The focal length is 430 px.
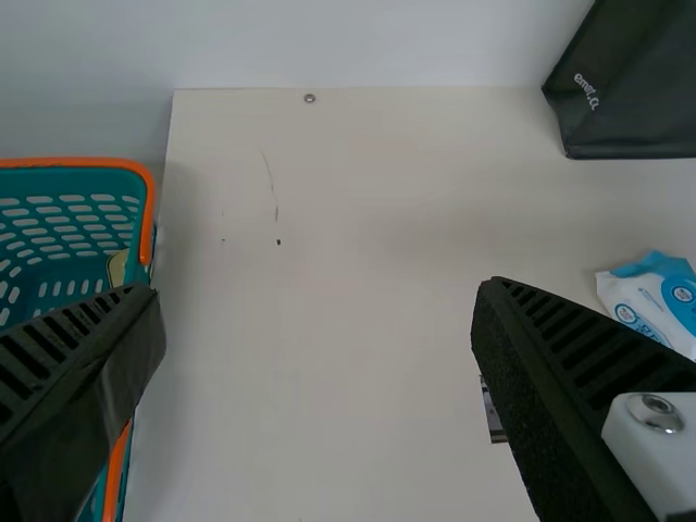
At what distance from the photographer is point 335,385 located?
1.272 ft

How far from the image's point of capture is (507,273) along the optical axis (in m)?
0.451

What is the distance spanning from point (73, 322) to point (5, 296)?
1.814 feet

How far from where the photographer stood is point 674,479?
0.178ft

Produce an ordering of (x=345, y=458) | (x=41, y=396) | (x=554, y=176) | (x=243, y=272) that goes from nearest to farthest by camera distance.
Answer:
(x=41, y=396)
(x=345, y=458)
(x=243, y=272)
(x=554, y=176)

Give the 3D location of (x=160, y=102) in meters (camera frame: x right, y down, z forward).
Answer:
(-0.244, -0.197, 0.548)

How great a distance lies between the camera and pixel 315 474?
354 millimetres

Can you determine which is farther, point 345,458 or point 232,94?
point 232,94

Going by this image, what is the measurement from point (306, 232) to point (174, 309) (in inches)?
6.01

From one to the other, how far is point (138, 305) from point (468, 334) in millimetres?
363

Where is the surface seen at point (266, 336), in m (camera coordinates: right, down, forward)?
(-0.077, 0.078, 0.404)

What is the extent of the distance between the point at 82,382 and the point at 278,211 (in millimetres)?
396

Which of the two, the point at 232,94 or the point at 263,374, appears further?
the point at 232,94

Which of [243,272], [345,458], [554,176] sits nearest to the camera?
[345,458]

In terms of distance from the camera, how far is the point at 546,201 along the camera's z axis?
0.496m

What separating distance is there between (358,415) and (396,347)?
2.86 inches

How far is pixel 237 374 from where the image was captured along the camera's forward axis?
386 mm

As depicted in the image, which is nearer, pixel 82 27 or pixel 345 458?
pixel 345 458

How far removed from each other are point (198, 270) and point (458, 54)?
40.6cm

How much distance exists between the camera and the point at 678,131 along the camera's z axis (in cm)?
50.8

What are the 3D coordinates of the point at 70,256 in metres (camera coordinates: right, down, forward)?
(-0.361, 0.003, 0.545)

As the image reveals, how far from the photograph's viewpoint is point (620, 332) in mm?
85

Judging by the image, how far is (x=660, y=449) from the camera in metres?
0.057
